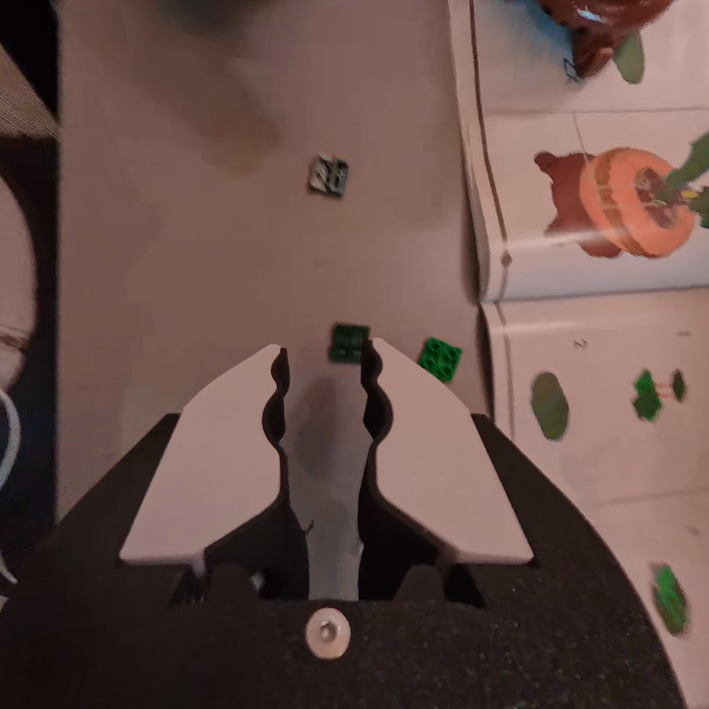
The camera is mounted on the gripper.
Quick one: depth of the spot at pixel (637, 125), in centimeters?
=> 19.8 cm.
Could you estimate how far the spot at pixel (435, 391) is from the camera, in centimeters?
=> 10.3 cm.
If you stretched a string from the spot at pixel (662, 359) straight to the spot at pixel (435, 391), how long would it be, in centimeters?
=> 14.6 cm.
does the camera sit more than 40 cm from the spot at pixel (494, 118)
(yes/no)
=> No.
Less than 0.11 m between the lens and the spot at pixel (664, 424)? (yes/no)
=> No.
